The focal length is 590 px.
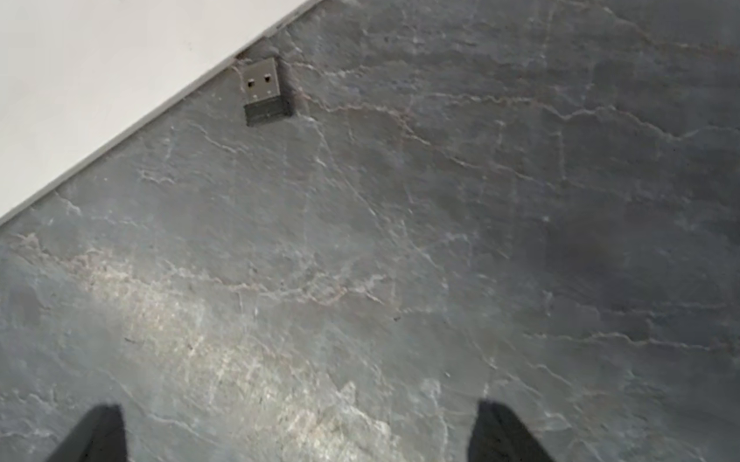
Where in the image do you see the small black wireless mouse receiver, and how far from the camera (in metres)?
(264, 90), 0.180 metres

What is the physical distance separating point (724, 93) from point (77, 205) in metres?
0.202

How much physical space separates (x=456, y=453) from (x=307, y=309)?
56 millimetres

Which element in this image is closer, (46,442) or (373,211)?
(373,211)

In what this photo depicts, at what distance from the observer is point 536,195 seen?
0.176 m

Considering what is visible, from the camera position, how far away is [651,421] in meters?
0.177

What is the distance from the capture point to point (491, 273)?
0.591ft

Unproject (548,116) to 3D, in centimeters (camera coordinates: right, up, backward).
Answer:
(5.0, 3.2, -17.2)

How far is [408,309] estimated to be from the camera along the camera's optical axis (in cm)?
18.5

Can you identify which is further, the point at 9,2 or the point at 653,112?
the point at 9,2

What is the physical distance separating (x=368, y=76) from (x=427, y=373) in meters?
0.084

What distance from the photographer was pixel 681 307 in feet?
0.566

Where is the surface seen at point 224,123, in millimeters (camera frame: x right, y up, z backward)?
(-48, 34, -189)

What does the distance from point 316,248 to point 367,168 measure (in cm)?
2.8

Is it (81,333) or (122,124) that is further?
(81,333)

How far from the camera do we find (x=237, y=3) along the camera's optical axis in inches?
6.77

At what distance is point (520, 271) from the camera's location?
17.9cm

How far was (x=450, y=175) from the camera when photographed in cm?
17.9
